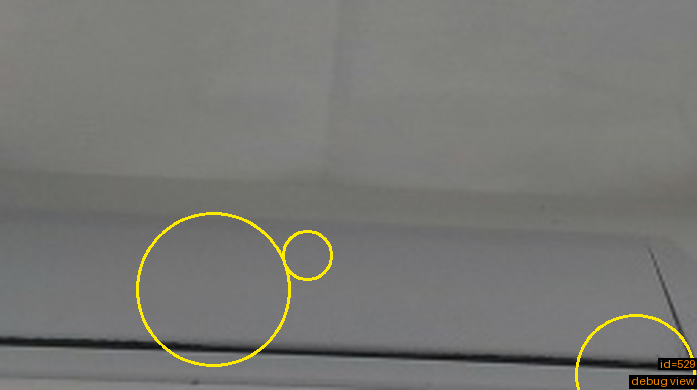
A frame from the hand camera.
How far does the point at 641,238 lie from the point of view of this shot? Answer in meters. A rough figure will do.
about 0.55m
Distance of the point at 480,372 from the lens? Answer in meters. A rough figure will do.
about 0.45m
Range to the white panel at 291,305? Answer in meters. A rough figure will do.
about 0.49m
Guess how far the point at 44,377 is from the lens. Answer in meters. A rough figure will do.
about 0.44m
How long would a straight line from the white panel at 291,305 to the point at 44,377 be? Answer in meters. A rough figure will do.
about 0.10m
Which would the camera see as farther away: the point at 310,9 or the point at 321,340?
the point at 310,9
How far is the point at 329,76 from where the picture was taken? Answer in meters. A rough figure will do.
about 0.56m
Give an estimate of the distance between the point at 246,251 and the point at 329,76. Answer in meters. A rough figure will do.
about 0.09m
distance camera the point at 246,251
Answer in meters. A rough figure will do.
about 0.52m
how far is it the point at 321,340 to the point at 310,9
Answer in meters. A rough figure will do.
about 0.16m
